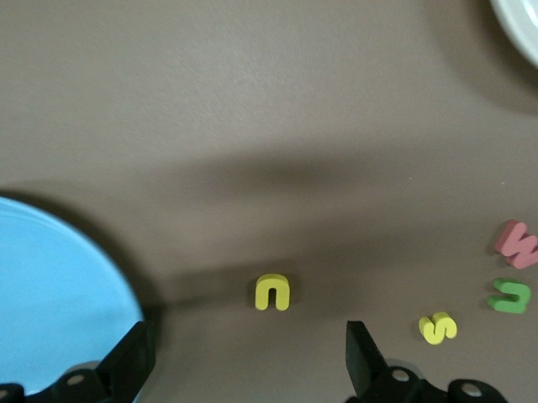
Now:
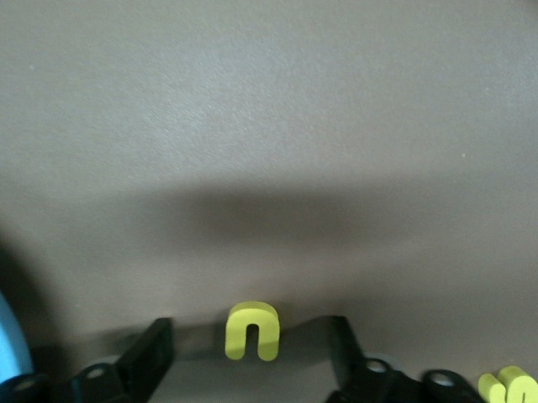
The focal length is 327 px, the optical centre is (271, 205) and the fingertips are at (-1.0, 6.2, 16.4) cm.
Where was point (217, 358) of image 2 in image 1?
[249, 309]
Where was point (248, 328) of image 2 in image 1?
[269, 291]
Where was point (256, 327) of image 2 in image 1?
[274, 289]
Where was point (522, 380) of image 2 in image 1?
[445, 320]
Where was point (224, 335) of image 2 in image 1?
[254, 294]
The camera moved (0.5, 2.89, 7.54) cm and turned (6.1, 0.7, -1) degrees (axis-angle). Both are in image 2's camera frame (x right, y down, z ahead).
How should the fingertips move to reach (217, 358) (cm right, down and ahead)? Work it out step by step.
Same point in image 1: (249, 309)
Lens distortion: small
With the camera's turn undone = (249, 309) rotated by (-6.1, -0.7, 1) degrees = (242, 348)
Disparity in x = 242 - 217 = 25 px
Pixels from centre = 242 - 271 = -29 px
Depth = (focal length * move right - pixels from centre * move ahead) / disparity = (327 * 0.5 - (-29) * 7.54) / 25 = (163.5 - (-218.66)) / 25 = 382.16 / 25 = 15.3 cm
Right of the camera = (x - centre x) * depth / focal length = (217 - 271) * 15.3 / 327 = -2.5 cm
Down from the camera = (y - centre y) * depth / focal length = (358 - 205) * 15.3 / 327 = 7.2 cm
Offset = (right, down, depth) - fingertips = (-2.5, 7.2, 15.3) - (-1.0, 6.2, 16.4) = (-1.5, 1.0, -1.1) cm
If I closed now, would that point be between the fingertips? yes
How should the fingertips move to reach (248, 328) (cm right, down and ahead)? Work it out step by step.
Same point in image 1: (269, 291)
Lens distortion: small
With the camera's turn undone = (269, 291) rotated by (-6.1, -0.7, 1) degrees = (263, 329)
Disparity in x = 263 - 248 = 15 px
Pixels from centre = 263 - 271 = -8 px
Depth = (focal length * move right - pixels from centre * move ahead) / disparity = (327 * 0.5 - (-8) * 7.54) / 15 = (163.5 - (-60.32)) / 15 = 223.82 / 15 = 14.9 cm
Right of the camera = (x - centre x) * depth / focal length = (248 - 271) * 14.9 / 327 = -1.0 cm
Down from the camera = (y - centre y) * depth / focal length = (328 - 205) * 14.9 / 327 = 5.6 cm
Offset = (right, down, depth) - fingertips = (-1.0, 5.6, 14.9) - (-1.0, 6.2, 16.4) = (0.0, -0.6, -1.5) cm
If I closed now, would that point be between the fingertips? yes
